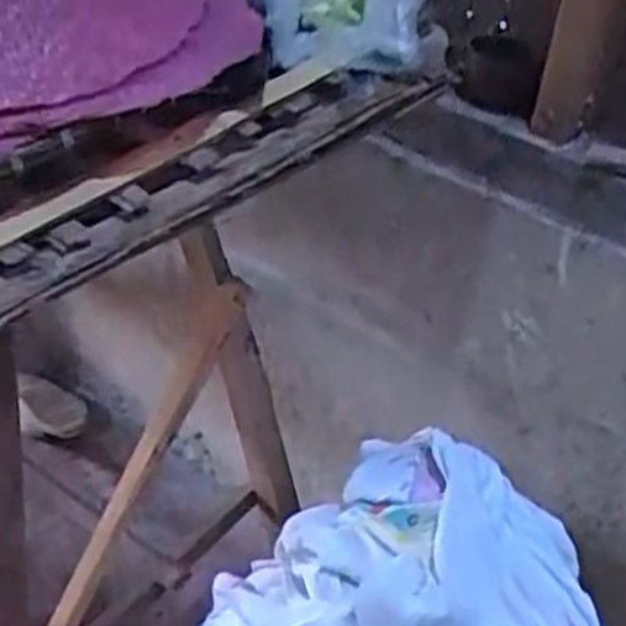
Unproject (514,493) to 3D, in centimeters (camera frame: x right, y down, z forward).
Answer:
(26.2, 23.4, 117.7)

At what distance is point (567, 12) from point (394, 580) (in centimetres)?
64.5

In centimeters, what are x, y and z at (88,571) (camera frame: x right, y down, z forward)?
(-24.9, 28.5, 101.2)

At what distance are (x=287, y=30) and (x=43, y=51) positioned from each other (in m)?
0.201

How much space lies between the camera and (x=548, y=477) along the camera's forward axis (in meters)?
1.124

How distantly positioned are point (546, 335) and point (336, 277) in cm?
33.3

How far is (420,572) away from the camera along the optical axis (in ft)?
3.503

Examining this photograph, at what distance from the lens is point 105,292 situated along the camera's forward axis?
1.589 m

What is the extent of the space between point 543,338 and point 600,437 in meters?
0.139

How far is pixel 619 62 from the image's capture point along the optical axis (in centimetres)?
93.5

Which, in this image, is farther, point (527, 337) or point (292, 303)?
point (292, 303)

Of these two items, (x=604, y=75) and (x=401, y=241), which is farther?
(x=401, y=241)

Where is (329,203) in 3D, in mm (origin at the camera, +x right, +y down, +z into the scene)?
(20, -138, 1165)

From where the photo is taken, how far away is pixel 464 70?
105.8cm

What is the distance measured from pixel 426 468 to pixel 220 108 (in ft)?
2.219

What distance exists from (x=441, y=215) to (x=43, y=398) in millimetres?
953

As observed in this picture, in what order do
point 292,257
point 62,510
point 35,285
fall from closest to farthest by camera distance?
point 35,285, point 292,257, point 62,510

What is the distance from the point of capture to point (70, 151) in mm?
551

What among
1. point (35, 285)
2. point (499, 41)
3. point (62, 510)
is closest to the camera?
point (35, 285)

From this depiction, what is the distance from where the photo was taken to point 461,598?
1.060 meters

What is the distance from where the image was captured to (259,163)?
0.668 meters

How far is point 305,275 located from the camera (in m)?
1.262

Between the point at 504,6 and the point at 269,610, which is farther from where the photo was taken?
the point at 269,610
